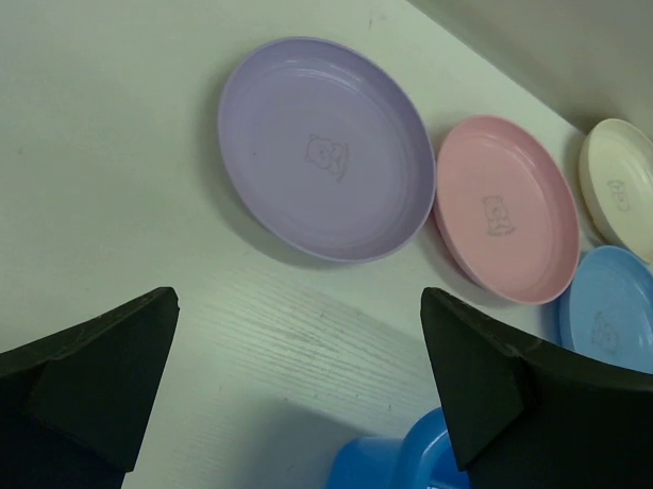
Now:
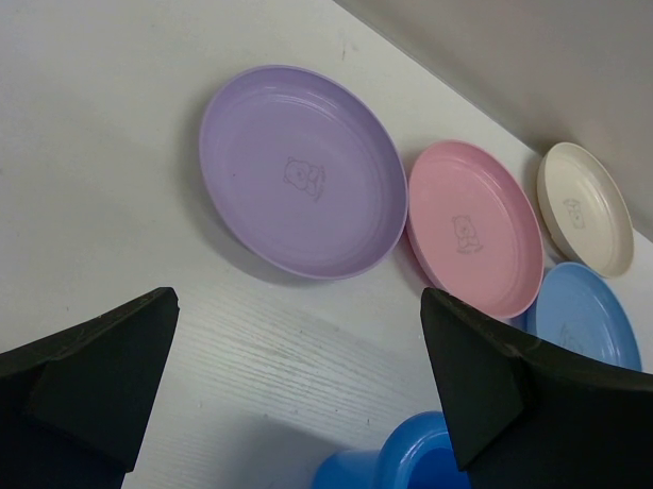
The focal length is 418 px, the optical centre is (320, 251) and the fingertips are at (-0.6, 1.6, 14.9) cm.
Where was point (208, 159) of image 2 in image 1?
[228, 138]
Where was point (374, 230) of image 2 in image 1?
[399, 211]
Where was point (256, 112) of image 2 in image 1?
[278, 87]
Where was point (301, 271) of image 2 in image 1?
[323, 254]
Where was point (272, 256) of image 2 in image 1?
[293, 238]
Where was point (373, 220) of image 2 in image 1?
[399, 201]
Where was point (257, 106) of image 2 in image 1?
[279, 81]
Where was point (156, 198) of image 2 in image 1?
[175, 179]
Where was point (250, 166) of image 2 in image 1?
[270, 144]
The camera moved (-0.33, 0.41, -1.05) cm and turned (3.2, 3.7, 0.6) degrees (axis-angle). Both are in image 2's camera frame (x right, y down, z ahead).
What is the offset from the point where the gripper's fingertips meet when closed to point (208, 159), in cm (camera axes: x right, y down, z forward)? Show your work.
Match in image 1: (228, 138)
Lens distortion: small
Corrected for the turn = (228, 138) rotated by (-3.2, -3.7, -0.6) degrees = (200, 162)
Parallax in x = 200 − 208 = -8 px, too small to triangulate
Depth by eye ≈ 32.8 cm
Right of the camera = (x − centre x) × depth / focal length = (208 − 320) × 32.8 / 418 = -8.8 cm
Down from the camera = (y − centre y) × depth / focal length = (159 − 251) × 32.8 / 418 = -7.2 cm
From the fingertips = (right, down, depth) − fingertips = (-8.8, -7.2, 32.8) − (-0.6, 1.6, 14.9) = (-8.2, -8.8, 17.9) cm
Would closing now pinch that exact spot? no
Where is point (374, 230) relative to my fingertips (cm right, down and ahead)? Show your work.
Match in image 1: (399, 211)
Lens distortion: small
Corrected for the turn = (399, 211) rotated by (-3.2, -3.7, -0.6) degrees = (371, 234)
Parallax in y = 234 − 230 = 4 px, too small to triangulate
Depth by eye ≈ 38.6 cm
Right of the camera = (x − centre x) × depth / focal length = (374 − 320) × 38.6 / 418 = 5.0 cm
Down from the camera = (y − centre y) × depth / focal length = (230 − 251) × 38.6 / 418 = -1.9 cm
From the fingertips = (right, down, depth) − fingertips = (5.0, -1.9, 38.6) − (-0.6, 1.6, 14.9) = (5.6, -3.5, 23.7) cm
Would closing now pinch that exact spot? no
